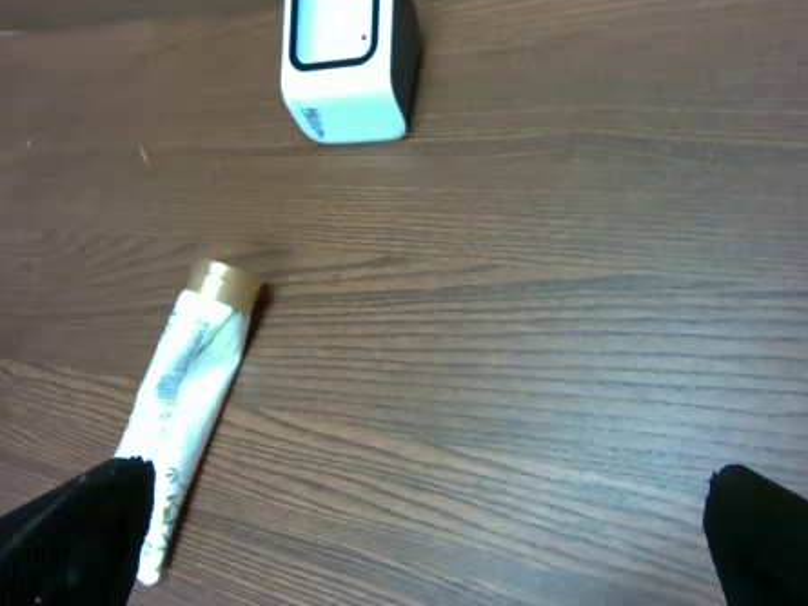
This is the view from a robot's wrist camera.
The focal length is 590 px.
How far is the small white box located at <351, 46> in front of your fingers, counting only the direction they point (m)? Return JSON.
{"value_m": 0.374}

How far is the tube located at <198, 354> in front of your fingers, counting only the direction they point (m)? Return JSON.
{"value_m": 0.266}

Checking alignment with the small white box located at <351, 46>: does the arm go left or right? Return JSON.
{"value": "left"}

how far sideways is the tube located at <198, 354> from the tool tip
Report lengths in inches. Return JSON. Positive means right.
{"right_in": -6.2}

